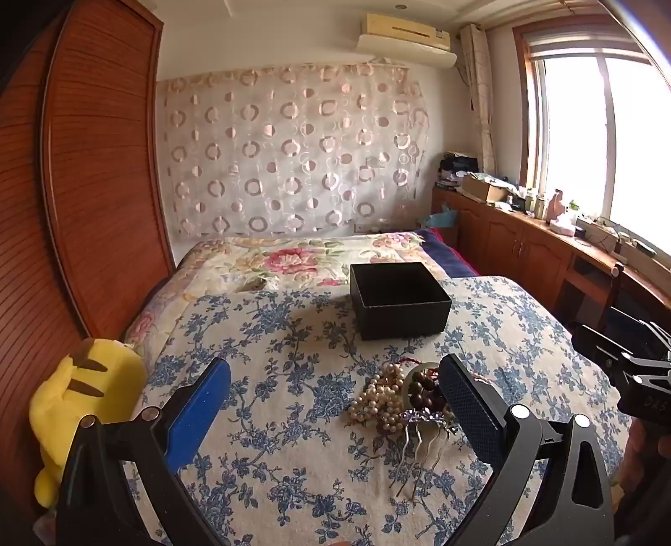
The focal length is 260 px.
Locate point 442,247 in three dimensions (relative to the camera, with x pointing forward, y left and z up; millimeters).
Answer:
(1388, -610, 149)

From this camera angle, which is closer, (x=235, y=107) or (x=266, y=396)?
(x=266, y=396)

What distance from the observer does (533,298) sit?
1.399 feet

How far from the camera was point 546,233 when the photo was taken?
3.528ft

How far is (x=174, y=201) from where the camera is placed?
189.5 centimetres

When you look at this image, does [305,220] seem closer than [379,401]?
No

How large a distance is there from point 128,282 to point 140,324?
0.815ft

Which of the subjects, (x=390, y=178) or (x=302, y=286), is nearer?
(x=302, y=286)

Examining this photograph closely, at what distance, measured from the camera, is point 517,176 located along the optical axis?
1.612 meters

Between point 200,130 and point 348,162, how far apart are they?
1.294m

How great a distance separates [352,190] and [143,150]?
166.9 cm

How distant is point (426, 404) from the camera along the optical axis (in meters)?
0.235

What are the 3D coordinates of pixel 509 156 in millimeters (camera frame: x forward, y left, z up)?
(1637, -1450, 997)

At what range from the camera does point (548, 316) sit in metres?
0.371

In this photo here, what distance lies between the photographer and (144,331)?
0.649 meters

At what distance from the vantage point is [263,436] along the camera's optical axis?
21.6 centimetres

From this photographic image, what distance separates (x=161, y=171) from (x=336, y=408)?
7.772 feet

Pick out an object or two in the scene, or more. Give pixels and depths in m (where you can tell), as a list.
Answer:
- wooden wardrobe (84, 168)
- floral quilt (294, 256): 1.322 m
- silver hair comb (423, 417): 0.213 m
- yellow plush toy (84, 403)
- pearl necklace (380, 399)
